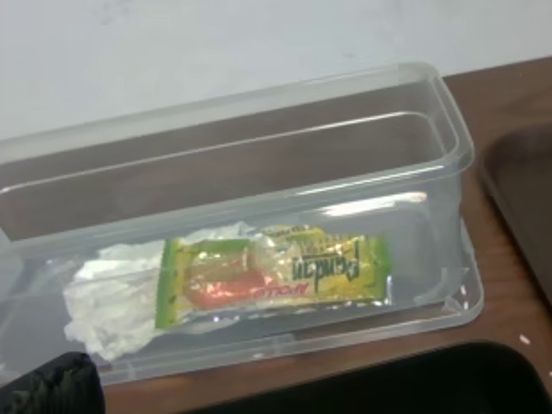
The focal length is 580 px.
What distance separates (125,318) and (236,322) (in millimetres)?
63

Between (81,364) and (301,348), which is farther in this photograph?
(301,348)

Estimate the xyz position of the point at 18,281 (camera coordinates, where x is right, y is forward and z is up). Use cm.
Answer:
(-12.9, 32.2, -3.7)

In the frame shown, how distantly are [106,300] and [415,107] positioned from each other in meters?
0.219

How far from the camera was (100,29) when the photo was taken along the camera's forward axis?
591 millimetres

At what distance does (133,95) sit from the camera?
0.627 meters

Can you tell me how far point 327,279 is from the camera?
13.26 inches

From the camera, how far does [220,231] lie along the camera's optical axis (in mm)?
342

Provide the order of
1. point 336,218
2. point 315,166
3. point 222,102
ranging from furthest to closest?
point 315,166
point 222,102
point 336,218

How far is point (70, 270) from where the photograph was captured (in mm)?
326

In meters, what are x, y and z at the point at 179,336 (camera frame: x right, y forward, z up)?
(-0.052, 0.345, -0.073)

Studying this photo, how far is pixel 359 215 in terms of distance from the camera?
0.291 meters

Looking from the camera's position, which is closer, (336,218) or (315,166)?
(336,218)

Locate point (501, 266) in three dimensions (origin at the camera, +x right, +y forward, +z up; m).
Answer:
(0.139, 0.344, -0.037)

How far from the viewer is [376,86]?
0.375 metres

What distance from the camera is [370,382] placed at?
0.258 meters

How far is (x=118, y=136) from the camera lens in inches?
15.95

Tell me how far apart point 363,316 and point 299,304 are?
0.124ft

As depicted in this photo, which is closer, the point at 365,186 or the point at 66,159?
the point at 365,186

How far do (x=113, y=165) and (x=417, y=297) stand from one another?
0.225 m

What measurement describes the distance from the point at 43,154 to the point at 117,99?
23.0cm

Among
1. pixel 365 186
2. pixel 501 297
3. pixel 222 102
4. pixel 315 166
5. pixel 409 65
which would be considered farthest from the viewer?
pixel 315 166

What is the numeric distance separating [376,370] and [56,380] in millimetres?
186
